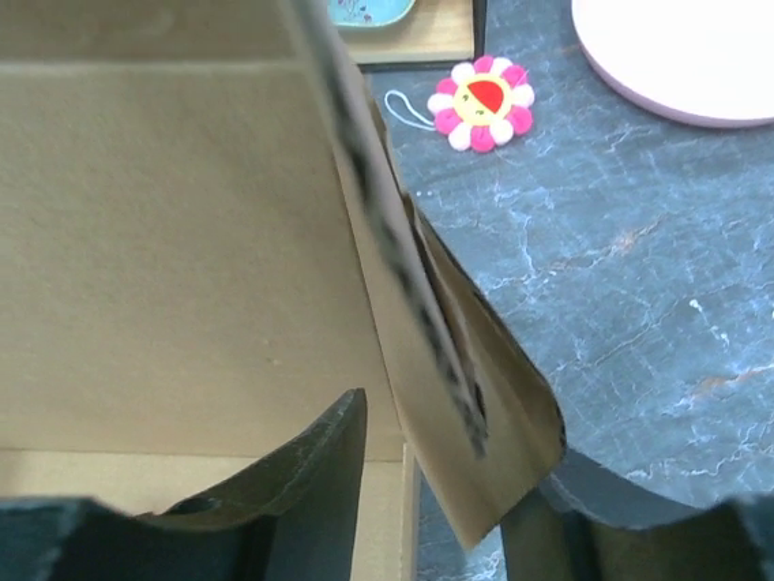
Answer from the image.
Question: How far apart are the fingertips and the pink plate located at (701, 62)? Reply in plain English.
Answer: Distance from the claw tips to the pink plate located at (701, 62) is estimated at 14.5 inches.

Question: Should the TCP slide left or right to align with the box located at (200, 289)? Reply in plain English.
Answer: Compared with the jaws, the box located at (200, 289) is off to the left.

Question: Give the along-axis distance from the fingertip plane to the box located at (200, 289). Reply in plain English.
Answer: The forward distance from the fingertips along the gripper's pointing direction to the box located at (200, 289) is 0.6 inches.

